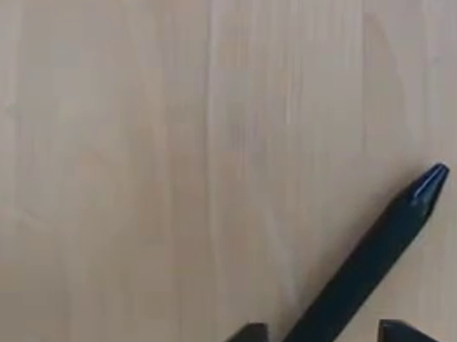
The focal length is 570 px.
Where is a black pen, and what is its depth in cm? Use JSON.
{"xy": [363, 278], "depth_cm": 13.6}
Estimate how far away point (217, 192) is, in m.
0.13
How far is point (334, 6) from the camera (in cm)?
13.3
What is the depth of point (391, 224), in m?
0.14
